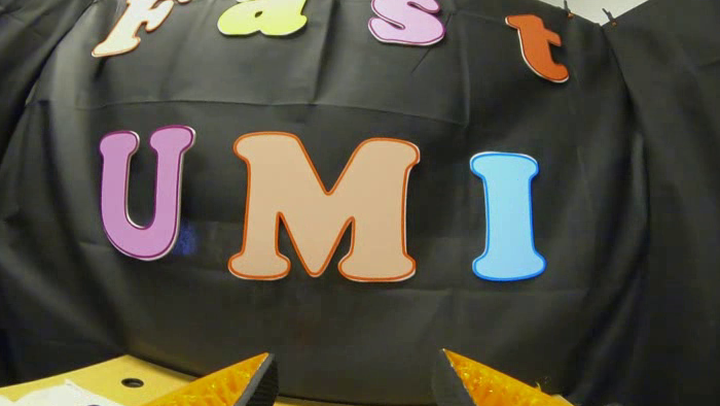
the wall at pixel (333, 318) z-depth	59.7 cm
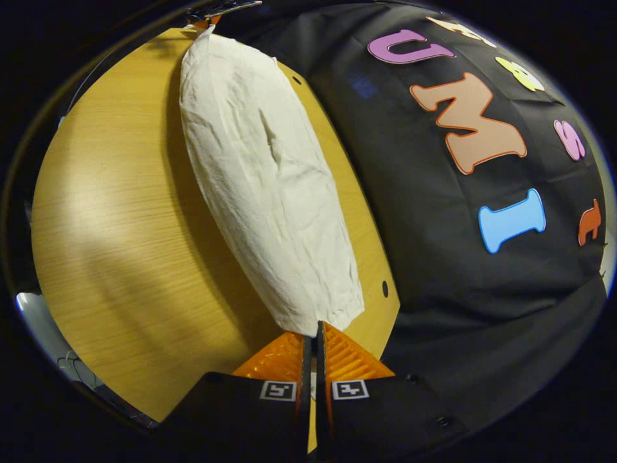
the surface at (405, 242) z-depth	65.5 cm
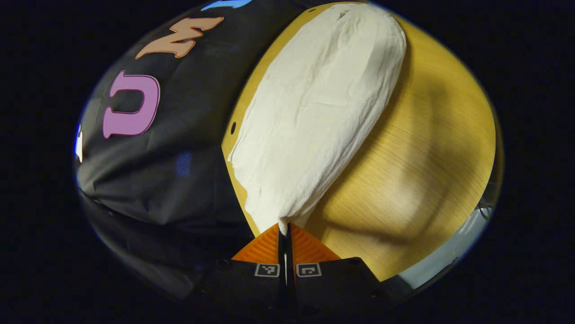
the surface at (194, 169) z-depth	56.4 cm
